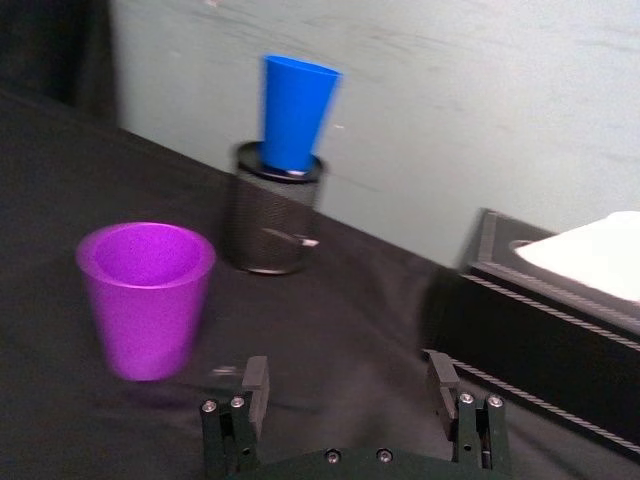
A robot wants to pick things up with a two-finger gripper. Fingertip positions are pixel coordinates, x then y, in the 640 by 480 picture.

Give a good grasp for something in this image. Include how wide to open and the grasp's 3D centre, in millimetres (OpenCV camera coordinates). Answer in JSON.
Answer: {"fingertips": [[65, 297], [224, 292]], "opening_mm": 85, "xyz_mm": [-98, 31, 226]}

